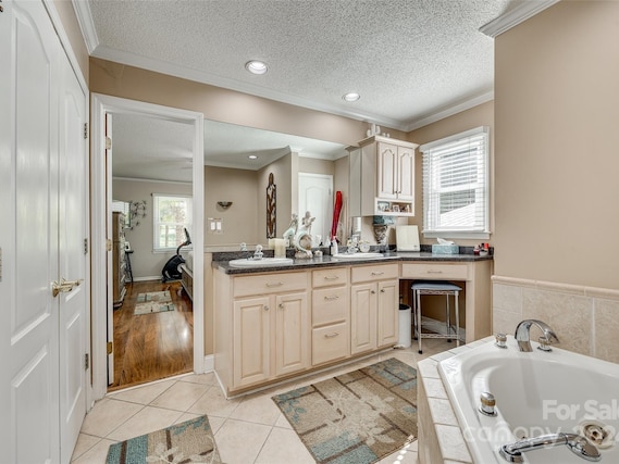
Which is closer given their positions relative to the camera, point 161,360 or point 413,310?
point 161,360

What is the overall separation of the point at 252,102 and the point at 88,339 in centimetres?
222

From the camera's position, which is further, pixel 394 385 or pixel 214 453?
pixel 394 385

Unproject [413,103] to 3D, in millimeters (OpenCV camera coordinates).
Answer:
(1081, -1329, 2958)

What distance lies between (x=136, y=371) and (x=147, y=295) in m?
2.96

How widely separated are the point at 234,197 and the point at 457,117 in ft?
8.09

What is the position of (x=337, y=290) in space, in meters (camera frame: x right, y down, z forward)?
(0.23, 0.48, 2.31)

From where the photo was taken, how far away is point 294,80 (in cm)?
247

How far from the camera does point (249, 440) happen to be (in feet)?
5.12

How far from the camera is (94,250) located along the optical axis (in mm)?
1921

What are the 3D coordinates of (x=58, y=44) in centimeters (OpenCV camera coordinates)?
(-111, -83, 124)

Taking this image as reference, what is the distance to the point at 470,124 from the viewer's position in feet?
9.58

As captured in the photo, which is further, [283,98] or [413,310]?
[413,310]

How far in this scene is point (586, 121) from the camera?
1.48 meters

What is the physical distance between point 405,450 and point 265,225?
6.45 feet

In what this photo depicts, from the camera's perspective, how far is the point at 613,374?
122 centimetres

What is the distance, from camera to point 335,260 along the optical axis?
2420 millimetres

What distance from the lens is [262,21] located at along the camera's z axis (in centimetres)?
177

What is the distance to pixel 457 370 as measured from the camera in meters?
1.22

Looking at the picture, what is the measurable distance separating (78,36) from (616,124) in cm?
292

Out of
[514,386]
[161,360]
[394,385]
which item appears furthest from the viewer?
[161,360]

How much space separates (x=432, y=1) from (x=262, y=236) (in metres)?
2.09

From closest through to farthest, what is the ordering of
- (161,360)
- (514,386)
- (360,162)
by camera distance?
(514,386) < (161,360) < (360,162)
